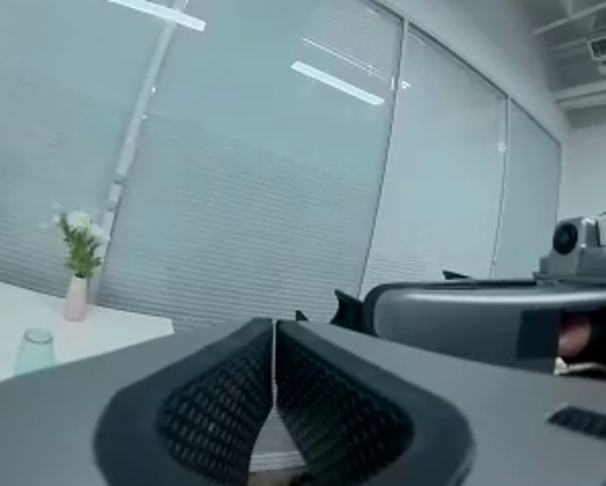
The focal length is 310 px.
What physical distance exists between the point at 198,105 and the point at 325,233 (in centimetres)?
71.7

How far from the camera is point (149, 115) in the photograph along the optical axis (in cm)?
91.5

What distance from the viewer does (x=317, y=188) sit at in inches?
48.86

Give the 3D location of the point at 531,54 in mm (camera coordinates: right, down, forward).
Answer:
(2069, -1533, 2050)

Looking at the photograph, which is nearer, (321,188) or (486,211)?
(321,188)

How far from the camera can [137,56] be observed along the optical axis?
858 mm

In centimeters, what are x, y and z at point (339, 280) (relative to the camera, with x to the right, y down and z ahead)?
(15.8, 16.4, 134.2)

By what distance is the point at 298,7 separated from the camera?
110.0 centimetres

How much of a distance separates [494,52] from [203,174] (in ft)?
7.25

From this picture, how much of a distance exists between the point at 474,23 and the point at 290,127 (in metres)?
1.69

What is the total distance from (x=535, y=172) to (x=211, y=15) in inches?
100.27

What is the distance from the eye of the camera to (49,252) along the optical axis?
32.90 inches

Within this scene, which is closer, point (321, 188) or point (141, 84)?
point (141, 84)

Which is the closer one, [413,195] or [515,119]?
[413,195]

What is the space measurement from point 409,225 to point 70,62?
160.1 centimetres

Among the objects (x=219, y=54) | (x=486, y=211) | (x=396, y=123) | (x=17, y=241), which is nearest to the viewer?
(x=17, y=241)

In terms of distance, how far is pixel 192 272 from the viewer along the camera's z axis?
3.479 ft

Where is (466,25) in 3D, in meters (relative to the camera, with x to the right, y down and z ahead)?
(1.134, -1.380, 1.600)

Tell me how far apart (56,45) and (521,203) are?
111.36 inches

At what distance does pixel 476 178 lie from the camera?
173.3 centimetres

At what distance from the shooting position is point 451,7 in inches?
60.21

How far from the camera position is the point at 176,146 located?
975mm

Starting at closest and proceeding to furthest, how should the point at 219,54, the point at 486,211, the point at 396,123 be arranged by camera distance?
the point at 219,54, the point at 396,123, the point at 486,211
